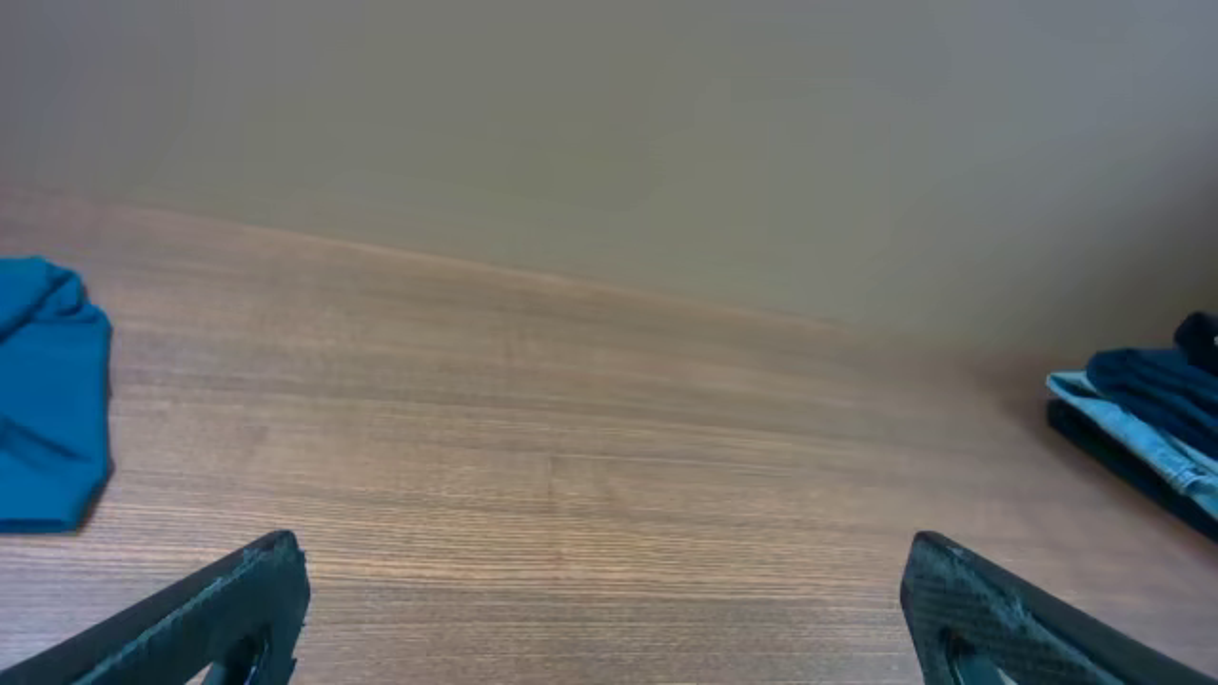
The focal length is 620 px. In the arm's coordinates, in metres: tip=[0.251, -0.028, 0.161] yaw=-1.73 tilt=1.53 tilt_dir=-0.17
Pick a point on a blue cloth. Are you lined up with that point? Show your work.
Blue cloth: pixel (52, 326)
Where the gripper would land if it went straight down: below the image
Gap right in the image ≈ -0.294 m
Gap up in the image ≈ 0.253 m
Image right, in the arm's axes = (cos(yaw), sin(yaw)) = (cos(-1.73), sin(-1.73)) = (-0.159, -0.987)
Image up, in the arm's axes = (-sin(yaw), cos(yaw)) = (0.987, -0.159)
Move = gap right * image right + gap up * image up = -0.294 * (-0.159, -0.987) + 0.253 * (0.987, -0.159) = (0.296, 0.250) m
Target = tip + move = (0.251, -0.028) + (0.296, 0.250) = (0.547, 0.222) m
Length of the move = sqrt(0.296^2 + 0.250^2) = 0.387 m
Lined up (within 0.02 m)? 0.387 >= 0.02, so no
